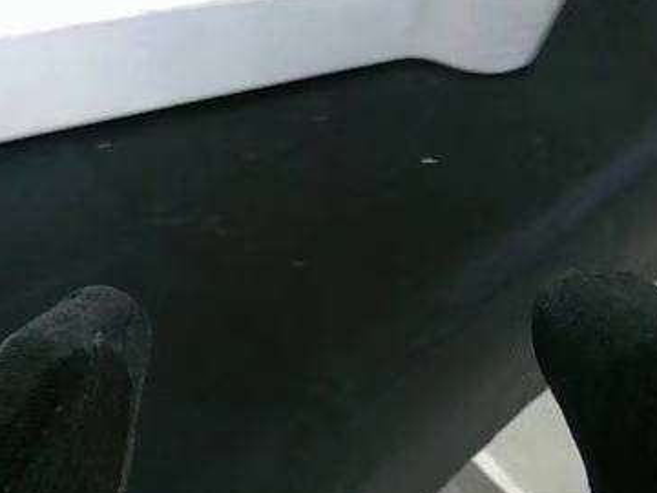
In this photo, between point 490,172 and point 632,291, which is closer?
point 632,291

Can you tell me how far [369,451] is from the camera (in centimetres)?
22.2

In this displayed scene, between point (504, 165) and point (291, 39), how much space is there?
0.097 metres

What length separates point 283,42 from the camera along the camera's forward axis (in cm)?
27.3

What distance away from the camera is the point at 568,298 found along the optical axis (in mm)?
97

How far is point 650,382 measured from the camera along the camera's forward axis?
0.078 metres

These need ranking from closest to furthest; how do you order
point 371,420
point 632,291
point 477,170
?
point 632,291, point 371,420, point 477,170

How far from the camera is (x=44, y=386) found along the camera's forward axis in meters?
0.072

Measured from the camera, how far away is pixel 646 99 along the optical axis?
358 mm

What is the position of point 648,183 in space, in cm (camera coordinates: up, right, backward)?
(2.7, 13.6, -32.3)

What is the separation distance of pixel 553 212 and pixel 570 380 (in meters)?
0.203

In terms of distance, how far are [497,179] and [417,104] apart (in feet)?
0.160

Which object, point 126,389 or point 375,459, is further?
point 375,459

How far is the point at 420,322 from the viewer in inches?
9.30

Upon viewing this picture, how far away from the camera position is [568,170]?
30.4cm

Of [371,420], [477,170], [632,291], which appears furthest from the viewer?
[477,170]

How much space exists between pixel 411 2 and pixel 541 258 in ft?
0.368

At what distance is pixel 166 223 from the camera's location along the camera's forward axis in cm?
23.8

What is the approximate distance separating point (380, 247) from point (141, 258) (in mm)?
78

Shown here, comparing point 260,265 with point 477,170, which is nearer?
point 260,265

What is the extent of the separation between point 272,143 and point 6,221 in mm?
97

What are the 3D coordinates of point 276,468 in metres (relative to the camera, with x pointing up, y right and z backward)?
(-0.058, -0.014, -0.196)

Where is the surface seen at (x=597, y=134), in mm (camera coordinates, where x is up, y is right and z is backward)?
(49, 116, -327)
